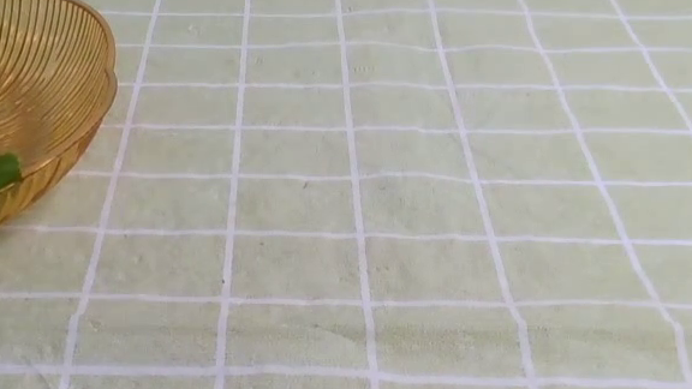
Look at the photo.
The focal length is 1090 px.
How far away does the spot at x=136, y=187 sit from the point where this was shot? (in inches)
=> It's about 16.7 inches away.
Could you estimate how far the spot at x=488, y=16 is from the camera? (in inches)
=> Looks like 22.5 inches.
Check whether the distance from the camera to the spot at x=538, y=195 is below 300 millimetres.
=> No
